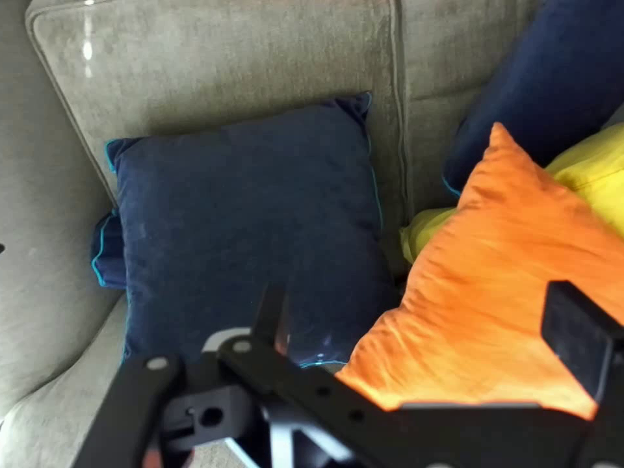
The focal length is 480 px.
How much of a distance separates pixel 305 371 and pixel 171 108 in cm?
76.2

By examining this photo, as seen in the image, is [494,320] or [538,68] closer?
[494,320]

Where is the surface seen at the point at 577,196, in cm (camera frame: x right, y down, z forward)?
(28.7, -4.0, 50.7)

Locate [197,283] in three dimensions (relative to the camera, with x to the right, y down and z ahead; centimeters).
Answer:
(-15.0, 6.5, 63.0)

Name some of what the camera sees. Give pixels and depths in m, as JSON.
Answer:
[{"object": "sofa", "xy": [214, 71], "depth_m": 0.746}, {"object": "orange pillow", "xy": [514, 279], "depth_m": 0.485}, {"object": "square blue pillow", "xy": [253, 227], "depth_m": 0.636}]

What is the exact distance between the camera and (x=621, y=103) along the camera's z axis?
1.968 feet

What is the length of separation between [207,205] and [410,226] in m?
0.351

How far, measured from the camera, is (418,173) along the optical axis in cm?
81.9

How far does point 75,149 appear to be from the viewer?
0.856 m

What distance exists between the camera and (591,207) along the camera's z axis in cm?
54.4

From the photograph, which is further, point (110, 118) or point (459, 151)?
point (110, 118)

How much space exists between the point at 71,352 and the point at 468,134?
790 millimetres

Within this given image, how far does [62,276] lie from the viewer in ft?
2.800

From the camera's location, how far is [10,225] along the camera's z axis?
77.6cm

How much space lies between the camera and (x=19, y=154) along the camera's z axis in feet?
2.529

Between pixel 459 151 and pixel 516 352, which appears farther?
pixel 459 151

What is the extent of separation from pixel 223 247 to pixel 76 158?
15.90 inches

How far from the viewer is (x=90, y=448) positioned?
0.084 m
